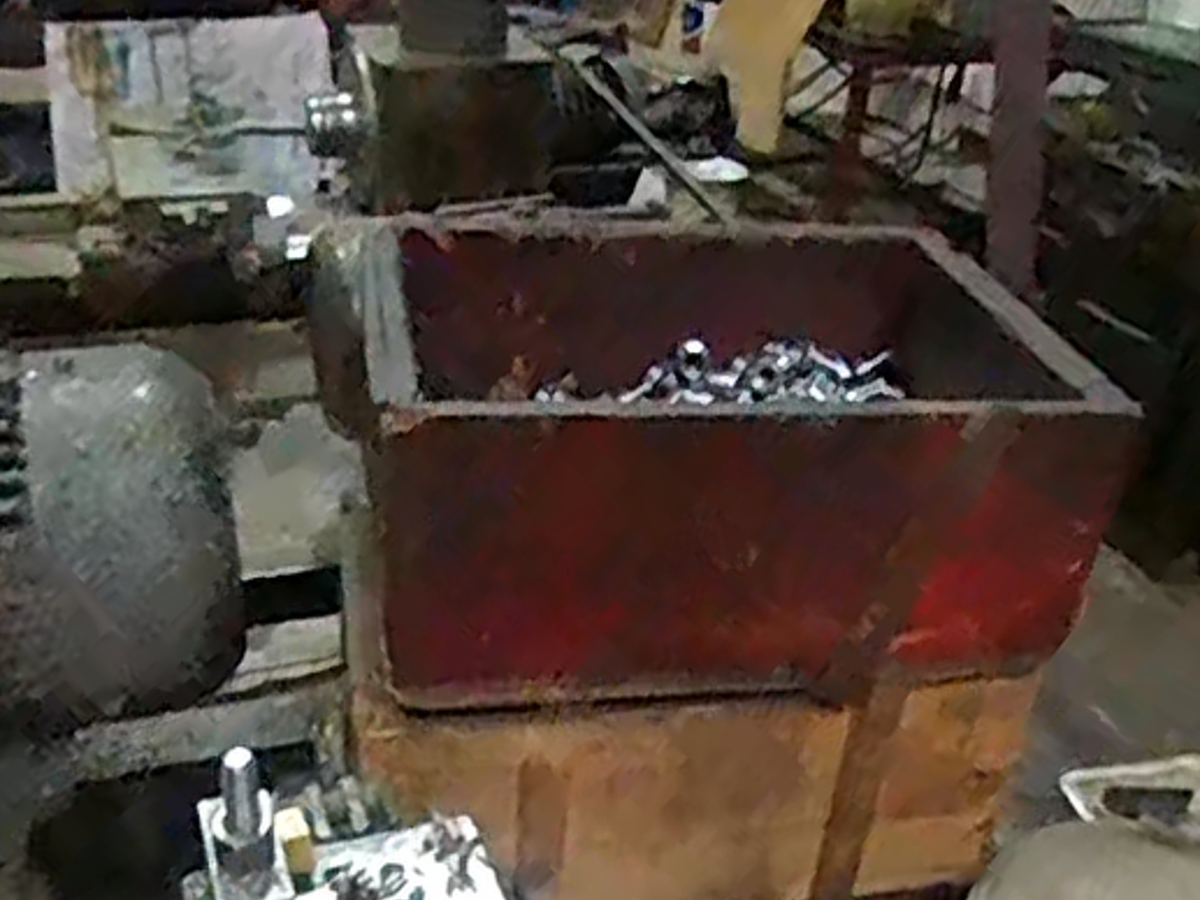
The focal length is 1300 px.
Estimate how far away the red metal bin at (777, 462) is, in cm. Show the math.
Endpoints: (363, 462), (1141, 430)
Actual span: about 41.6 cm
Span in pixels = sqrt((1141 - 363)^2 + (462 - 430)^2) = 779 px
Depth = focal length * actual span / span in pixels = 1300 * 41.6 / 779 = 69.4 cm
